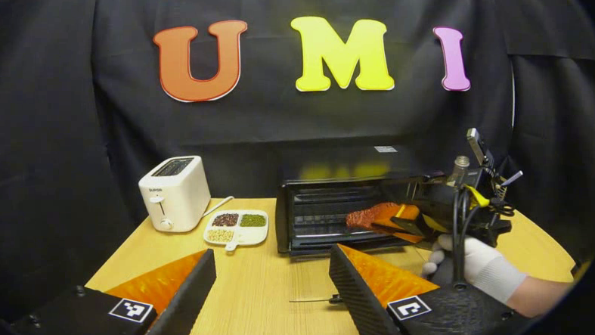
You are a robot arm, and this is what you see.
Are the camera and the surface at (264, 26) separated by more than 30 centimeters? Format: JSON
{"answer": true}

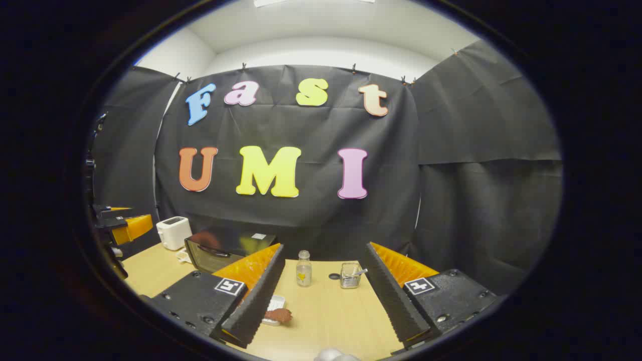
Are the camera and the surface at (438, 159) separated by more than 30 centimeters? Format: JSON
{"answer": true}

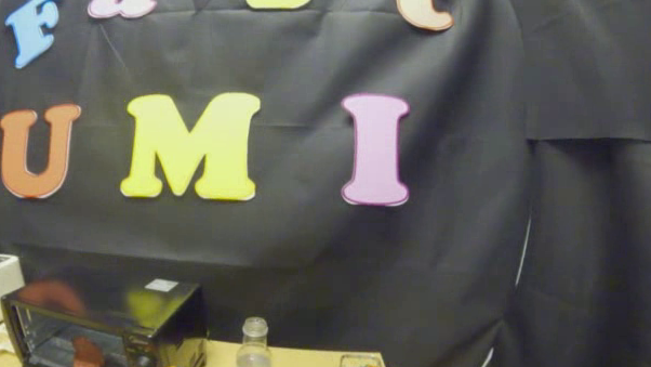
Are the camera and the surface at (26, 342) separated by more than 20 centimeters? Format: JSON
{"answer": true}

